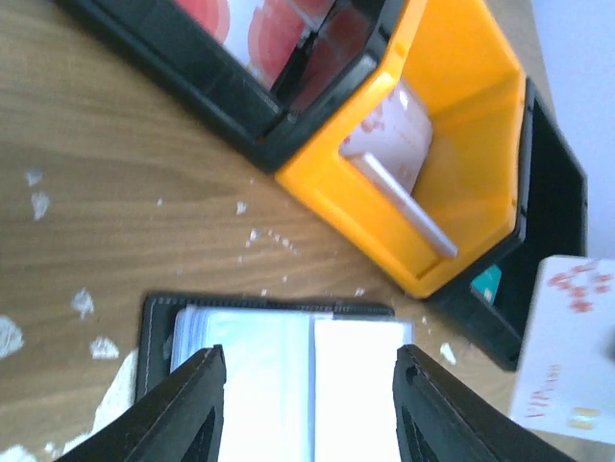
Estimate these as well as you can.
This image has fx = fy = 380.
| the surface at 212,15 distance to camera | 18.3cm |
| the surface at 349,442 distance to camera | 19.9cm |
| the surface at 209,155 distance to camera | 18.5cm |
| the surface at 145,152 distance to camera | 16.5cm |
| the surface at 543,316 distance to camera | 14.8cm |
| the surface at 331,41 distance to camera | 20.1cm |
